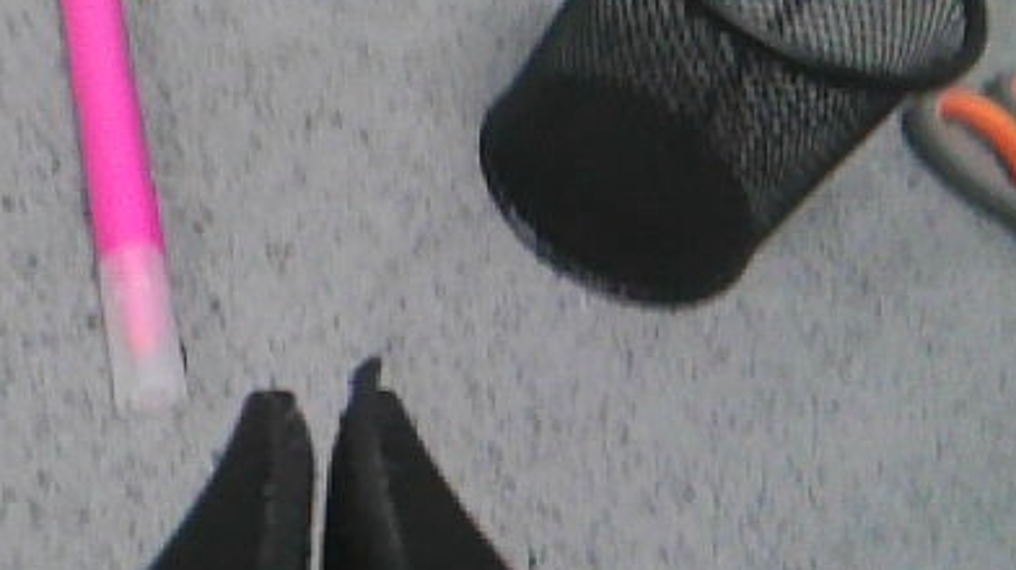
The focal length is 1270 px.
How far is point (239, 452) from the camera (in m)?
0.10
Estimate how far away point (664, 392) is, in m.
0.32
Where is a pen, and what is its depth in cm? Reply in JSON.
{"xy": [146, 351], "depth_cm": 26.8}
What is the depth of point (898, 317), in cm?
35.9
